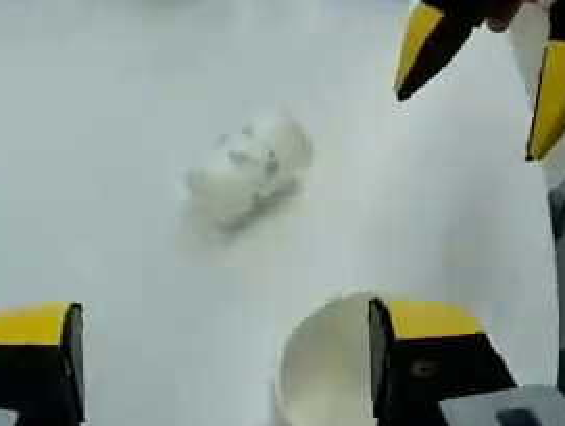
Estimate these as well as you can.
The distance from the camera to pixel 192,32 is 574 mm.
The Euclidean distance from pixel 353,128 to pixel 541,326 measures 269 mm.
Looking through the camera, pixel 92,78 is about 485 mm away.
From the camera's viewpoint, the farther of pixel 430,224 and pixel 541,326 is pixel 430,224.
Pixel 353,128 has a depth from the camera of 444 mm.
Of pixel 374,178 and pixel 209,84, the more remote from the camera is pixel 209,84.
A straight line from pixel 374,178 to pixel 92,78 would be 352 mm long.
